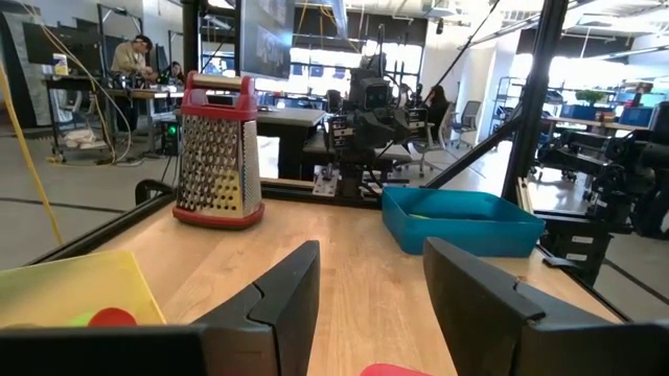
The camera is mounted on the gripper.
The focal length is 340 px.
What is the depth value of the spot at pixel (231, 331)? Reply in plain English. Somewhere near 4.4cm.
Between the spot at pixel (345, 224) and the spot at pixel (447, 323), how far is it? Reply in plain English. Roughly 58.2cm.
Which is nearer to the camera, would you say: the spot at pixel (571, 255) or the spot at pixel (214, 112)? Reply in plain English. I'd say the spot at pixel (214, 112).
which one is more distant the spot at pixel (316, 333) or the spot at pixel (345, 224)
Reply in plain English. Farther: the spot at pixel (345, 224)
How much more remote from the camera is the spot at pixel (145, 93) than the spot at pixel (447, 323)? Reply in plain English. Just about 397.0cm.
Can you measure the spot at pixel (214, 112) to the spot at pixel (316, 333)? Reply in plain English. 37.5cm or so.
